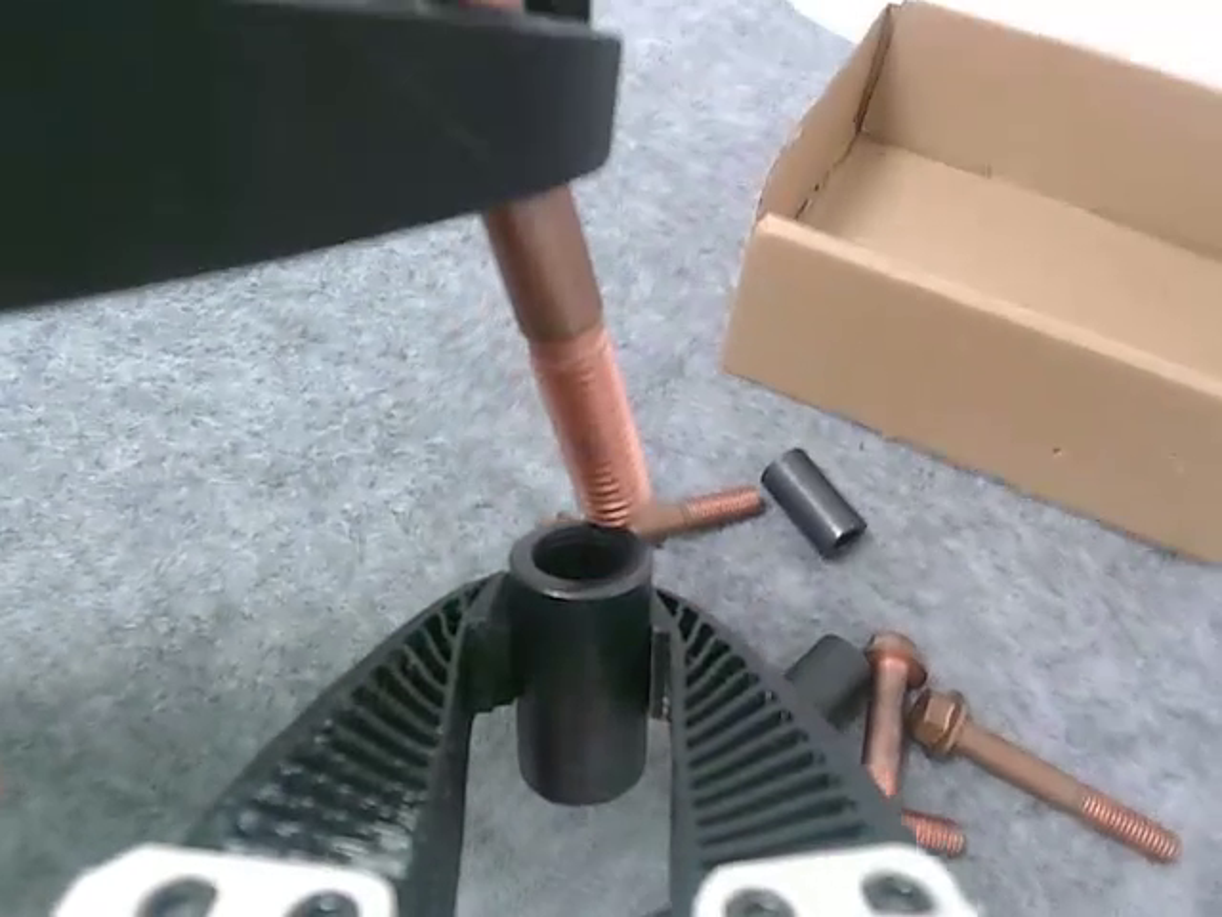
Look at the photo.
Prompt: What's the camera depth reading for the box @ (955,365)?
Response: 26.8 cm

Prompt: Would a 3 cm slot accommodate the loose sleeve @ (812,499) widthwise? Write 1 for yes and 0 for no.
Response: 1

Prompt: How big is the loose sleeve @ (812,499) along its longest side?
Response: 3.6 cm

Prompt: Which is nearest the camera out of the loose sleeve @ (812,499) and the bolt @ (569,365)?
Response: the bolt

